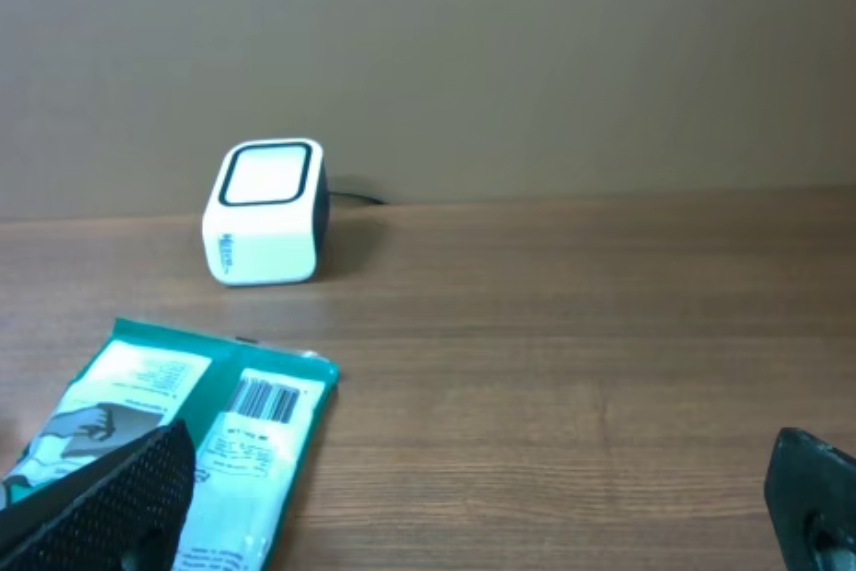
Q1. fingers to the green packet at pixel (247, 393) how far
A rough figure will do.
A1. 28 cm

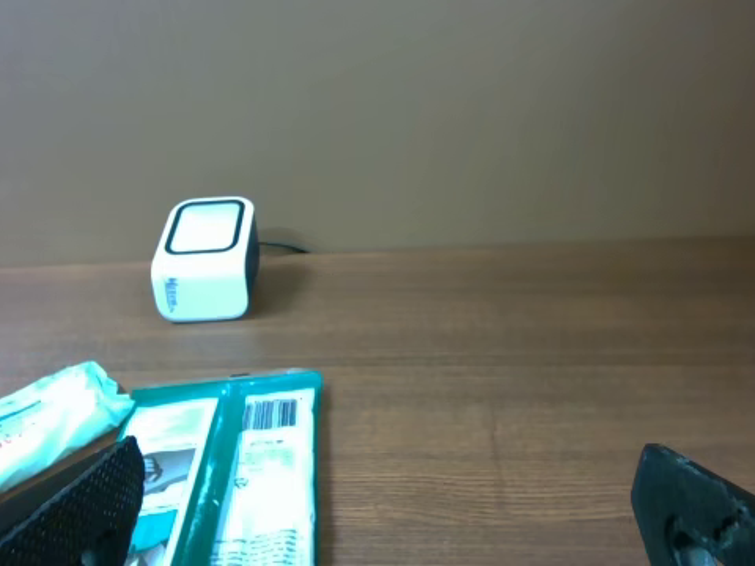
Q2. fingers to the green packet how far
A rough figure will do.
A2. 27 cm

